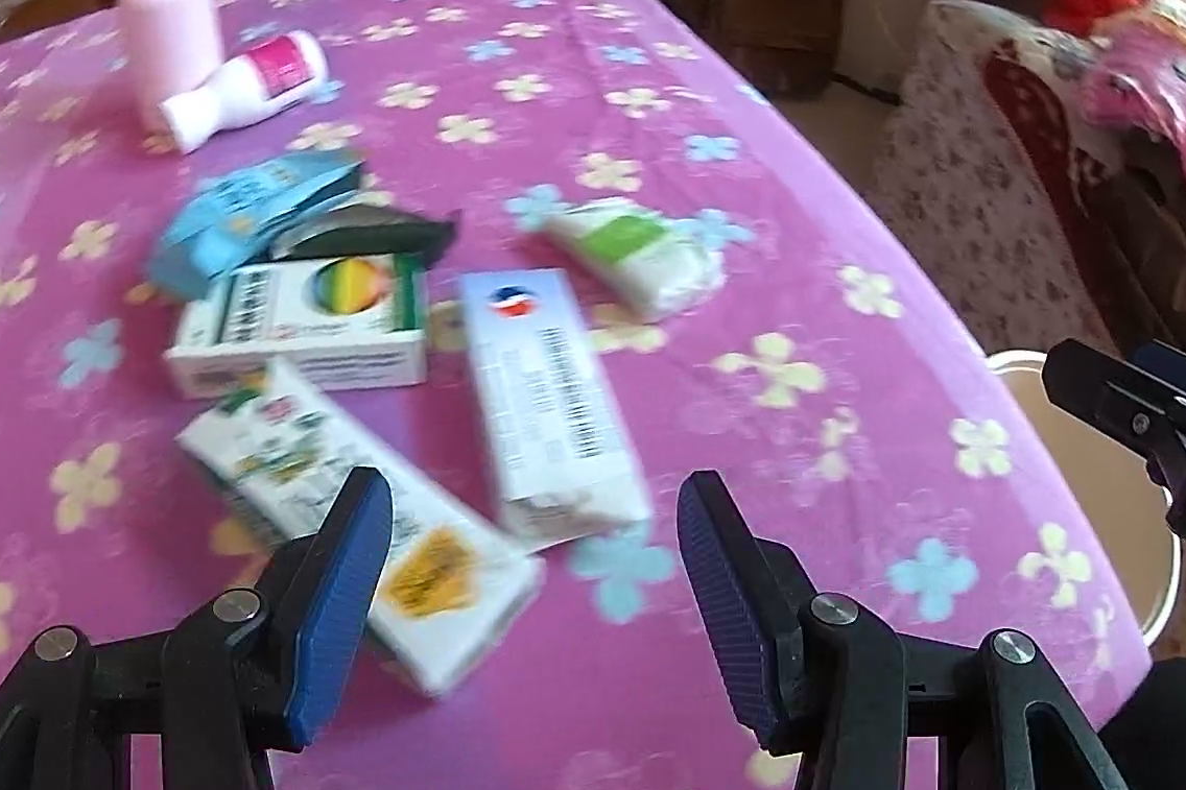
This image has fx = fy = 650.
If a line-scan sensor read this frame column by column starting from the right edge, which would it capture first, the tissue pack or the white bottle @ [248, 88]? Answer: The tissue pack
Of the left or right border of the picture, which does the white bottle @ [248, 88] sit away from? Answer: Right
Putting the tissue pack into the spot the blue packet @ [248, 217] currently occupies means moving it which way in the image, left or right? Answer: Left
